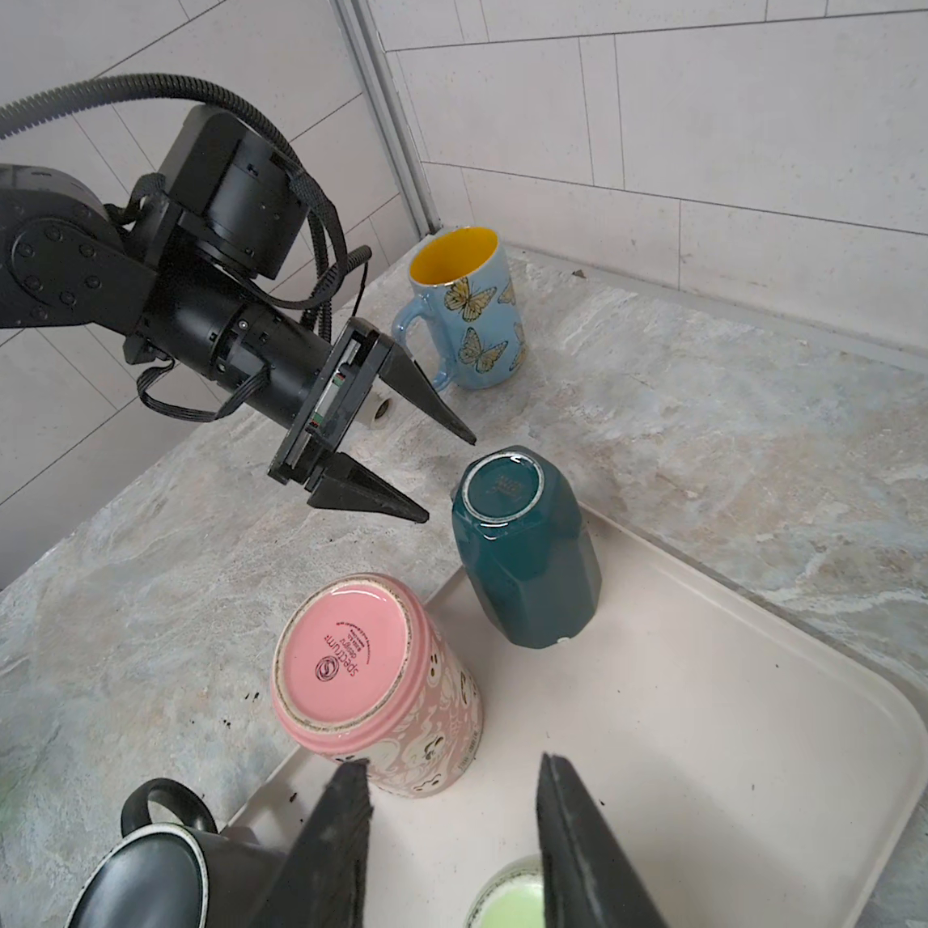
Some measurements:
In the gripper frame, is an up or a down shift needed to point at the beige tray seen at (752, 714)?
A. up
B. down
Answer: B
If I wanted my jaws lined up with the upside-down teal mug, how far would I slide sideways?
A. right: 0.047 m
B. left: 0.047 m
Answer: A
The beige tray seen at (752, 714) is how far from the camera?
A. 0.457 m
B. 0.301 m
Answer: B
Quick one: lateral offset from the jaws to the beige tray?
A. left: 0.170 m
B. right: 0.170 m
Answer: B
